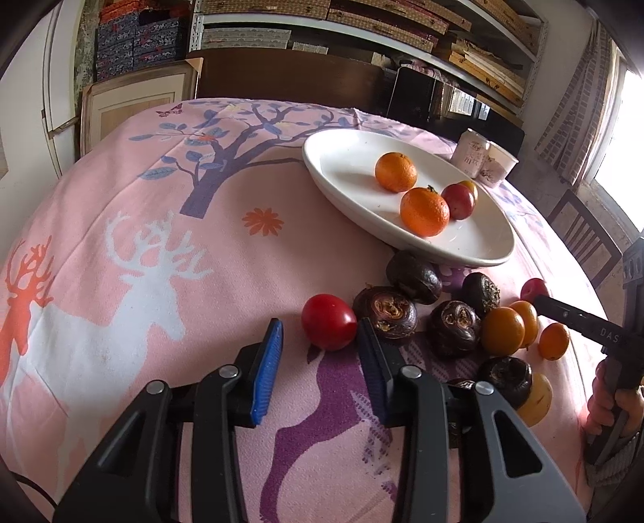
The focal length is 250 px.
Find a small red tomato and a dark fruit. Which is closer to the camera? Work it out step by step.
Small red tomato: at (329, 324), depth ≈ 11.4 cm
Dark fruit: at (412, 274), depth ≈ 14.3 cm
Compare the depths: 11.4 < 14.3
Closer: small red tomato
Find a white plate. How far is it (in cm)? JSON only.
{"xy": [341, 158], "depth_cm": 27.7}
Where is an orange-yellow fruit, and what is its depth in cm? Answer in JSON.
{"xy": [397, 175], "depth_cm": 23.3}
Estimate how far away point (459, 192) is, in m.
0.228
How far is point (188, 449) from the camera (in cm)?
7.9
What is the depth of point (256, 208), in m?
0.200
